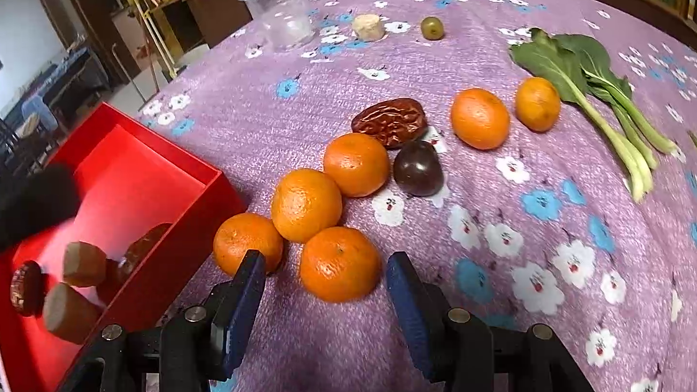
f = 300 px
<question>Would the olive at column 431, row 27 need a longer hook than the orange at column 341, row 268 to pull it in to the camera?
A. yes
B. no</question>
<answer>A</answer>
<question>Which statement about distance from the camera is false: the dark fruit at column 418, row 175 is nearer or the olive is nearer?
A. the olive is nearer
B. the dark fruit is nearer</question>
<answer>A</answer>
<question>With pixel rows counted downward from the top edge, which has the smaller row number, the olive or the orange at column 341, row 268?
A. the olive
B. the orange</question>
<answer>A</answer>
<question>Zoomed in at the bottom of this image and scrolling up, which of the dark fruit at column 418, row 175 or the olive comes into view first?
A. the olive
B. the dark fruit</question>
<answer>B</answer>
